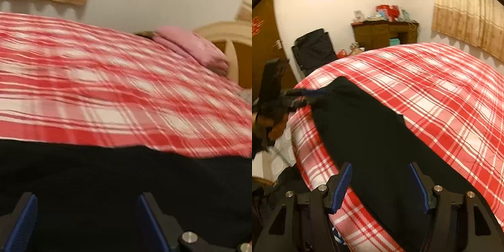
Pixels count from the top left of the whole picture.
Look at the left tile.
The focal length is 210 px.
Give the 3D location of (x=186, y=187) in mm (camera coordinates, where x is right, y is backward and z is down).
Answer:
(75, -237, 71)

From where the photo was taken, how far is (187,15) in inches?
79.59

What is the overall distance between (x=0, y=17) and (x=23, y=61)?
2.387 feet

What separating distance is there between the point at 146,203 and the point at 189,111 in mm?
446

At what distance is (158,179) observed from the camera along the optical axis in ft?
0.744

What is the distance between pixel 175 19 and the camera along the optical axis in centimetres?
217.1

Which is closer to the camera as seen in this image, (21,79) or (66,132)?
(66,132)

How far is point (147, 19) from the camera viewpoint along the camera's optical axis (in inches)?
91.71

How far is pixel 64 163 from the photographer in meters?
0.182

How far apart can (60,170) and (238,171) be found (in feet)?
1.002

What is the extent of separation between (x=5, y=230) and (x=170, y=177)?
0.199 m

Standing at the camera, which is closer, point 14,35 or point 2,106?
point 2,106

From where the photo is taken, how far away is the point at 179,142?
359 mm

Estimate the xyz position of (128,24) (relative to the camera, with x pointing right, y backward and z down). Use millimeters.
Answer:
(70, -2303, -1210)

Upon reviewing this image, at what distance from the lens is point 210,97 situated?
2.461ft

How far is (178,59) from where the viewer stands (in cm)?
122.8

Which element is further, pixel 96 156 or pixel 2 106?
pixel 2 106
